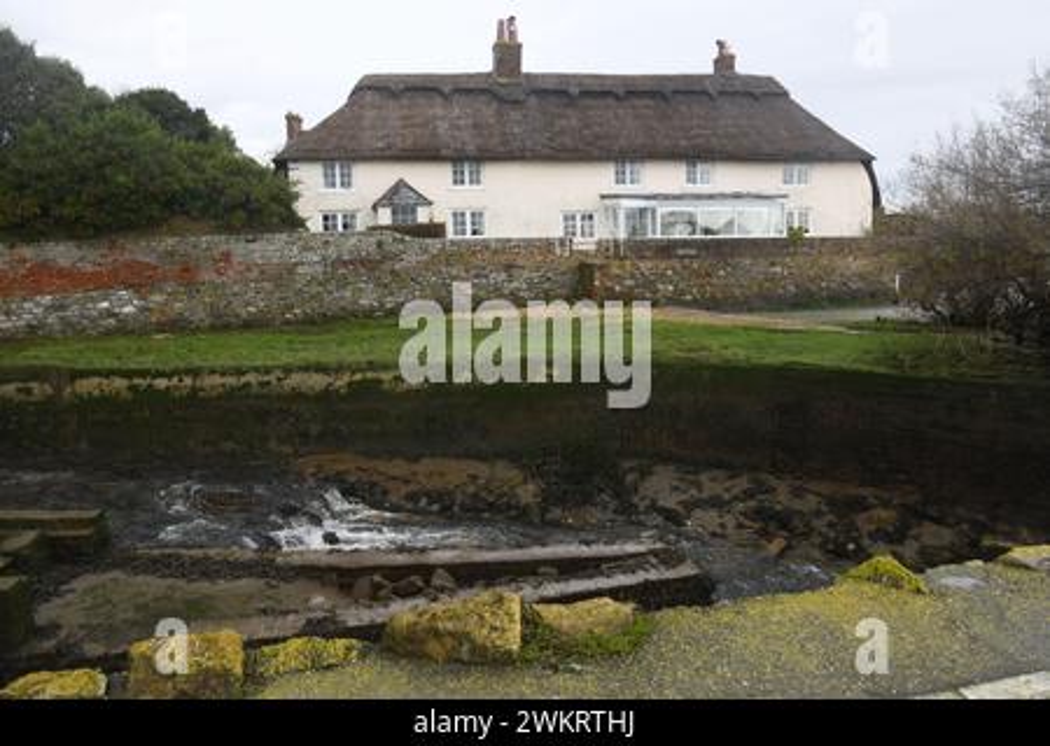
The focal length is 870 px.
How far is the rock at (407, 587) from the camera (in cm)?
891.4
